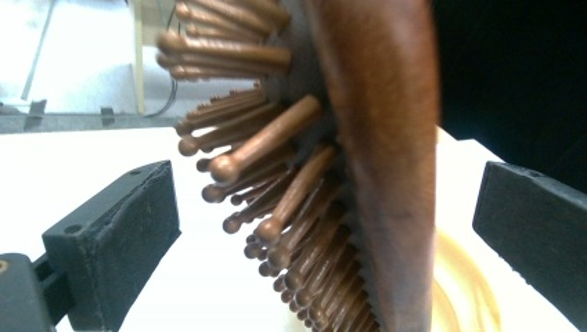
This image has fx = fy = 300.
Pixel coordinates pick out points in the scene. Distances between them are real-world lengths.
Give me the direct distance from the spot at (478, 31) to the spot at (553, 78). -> Approximately 0.286 m.
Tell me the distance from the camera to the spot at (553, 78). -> 0.885 m, roughly.
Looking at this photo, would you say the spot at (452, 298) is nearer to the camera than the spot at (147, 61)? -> yes
